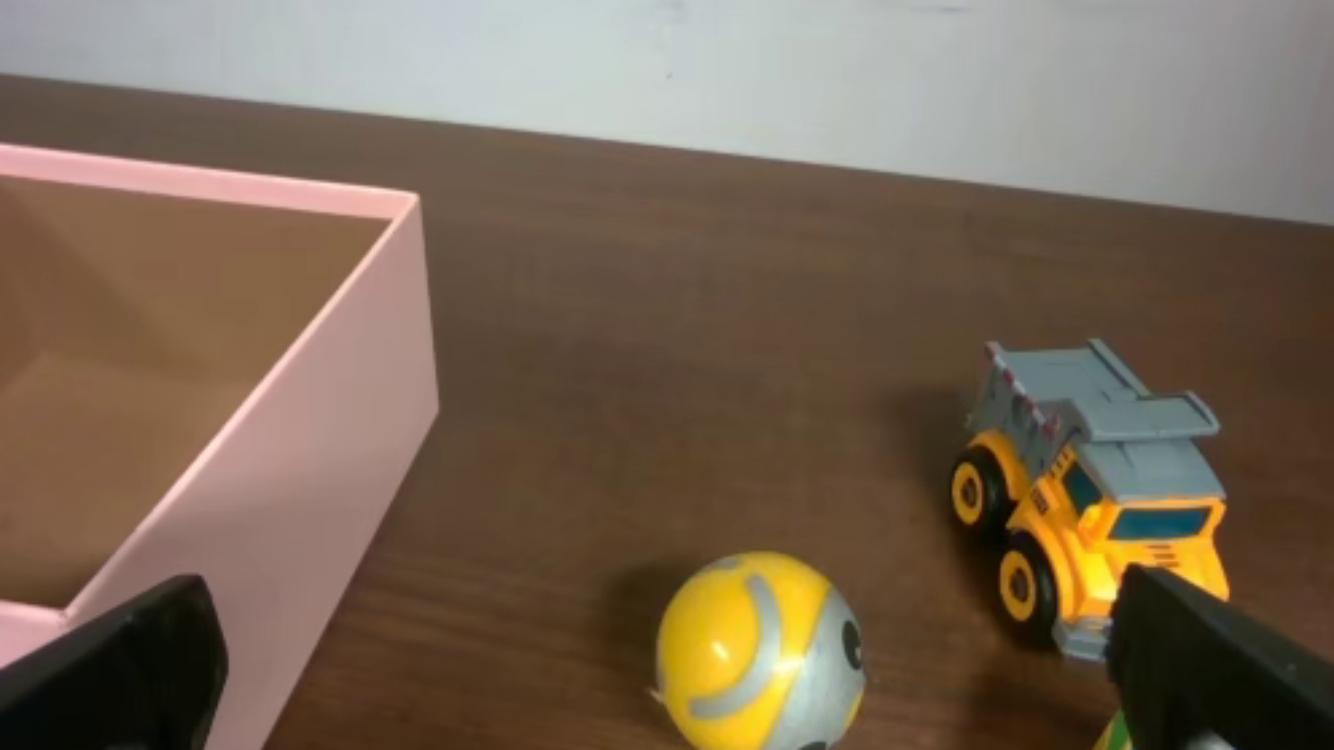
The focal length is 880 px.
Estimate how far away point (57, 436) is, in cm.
34.4
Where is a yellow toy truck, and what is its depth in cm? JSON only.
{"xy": [1095, 509], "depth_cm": 26.2}
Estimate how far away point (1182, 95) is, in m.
0.54
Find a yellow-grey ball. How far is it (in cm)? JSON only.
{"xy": [759, 659], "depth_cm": 22.1}
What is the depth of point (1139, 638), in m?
0.09
